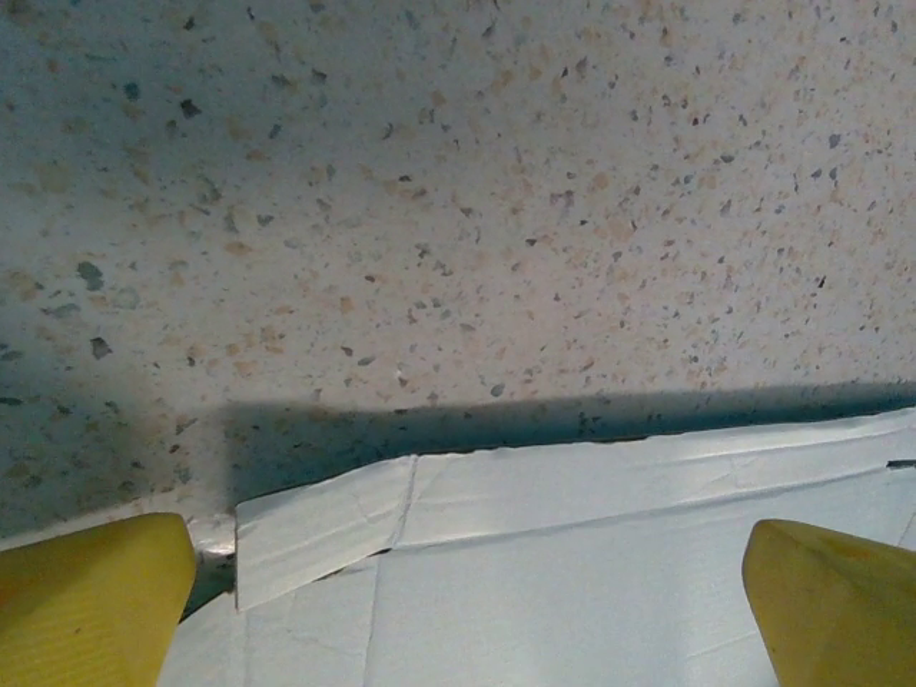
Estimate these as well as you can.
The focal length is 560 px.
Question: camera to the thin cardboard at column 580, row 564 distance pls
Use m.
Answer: 0.159 meters

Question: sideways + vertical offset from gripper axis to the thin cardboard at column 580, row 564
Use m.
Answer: 0.033 meters right, then 0.056 meters down

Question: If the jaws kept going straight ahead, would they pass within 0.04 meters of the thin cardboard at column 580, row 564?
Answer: No

